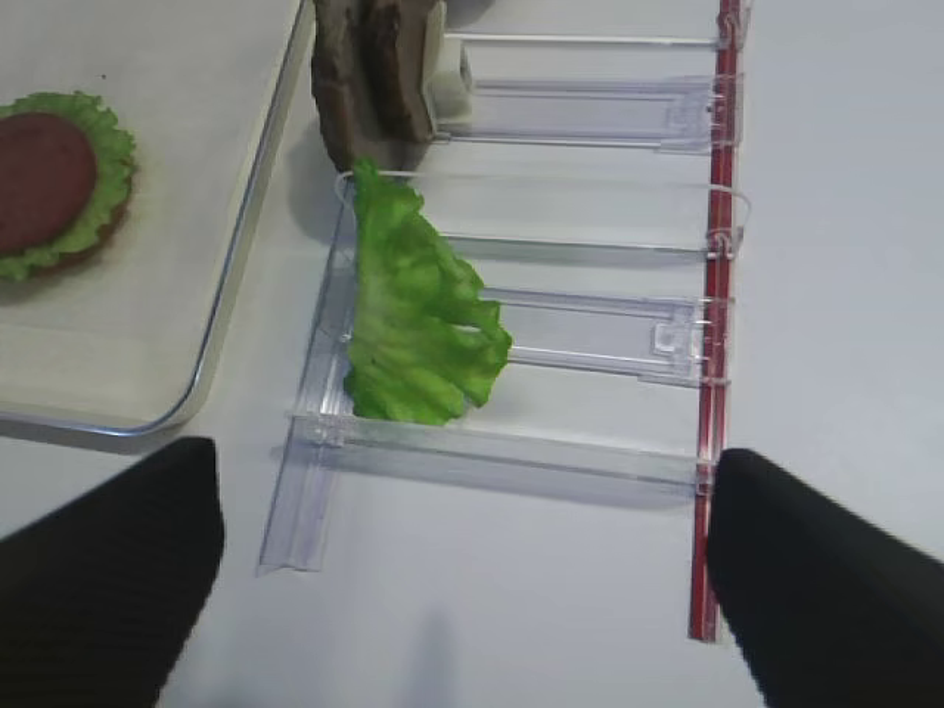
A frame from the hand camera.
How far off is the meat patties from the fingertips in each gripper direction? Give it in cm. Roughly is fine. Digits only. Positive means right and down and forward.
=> -22, 0, 26
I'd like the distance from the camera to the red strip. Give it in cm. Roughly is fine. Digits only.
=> 32
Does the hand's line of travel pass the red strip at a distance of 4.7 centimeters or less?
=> No
